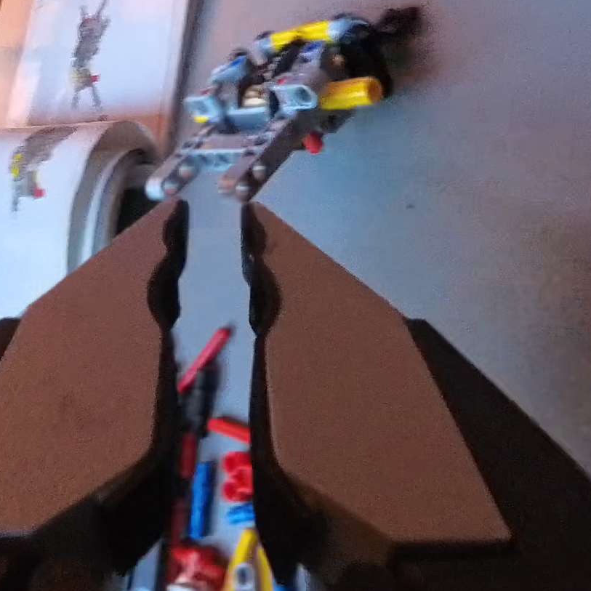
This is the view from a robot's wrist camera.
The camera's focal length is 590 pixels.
From the lens, the point at 241,198 is about 15.0 cm away.
Relative to the camera, the point at 465,454 sits at a depth of 7.8 cm.
From the viewpoint of this photo, the point at 429,448 is 7.8 cm away.
The distance of the point at 241,198 from the point at 83,466 is about 9.4 cm.
The z-distance from the camera to the point at 83,466 is 7.0 cm.
The real-world distance between the point at 465,454 and the point at 429,448 is approximately 0.4 cm.
The distance from the camera to the point at 532,80 comes out to 15.7 cm.
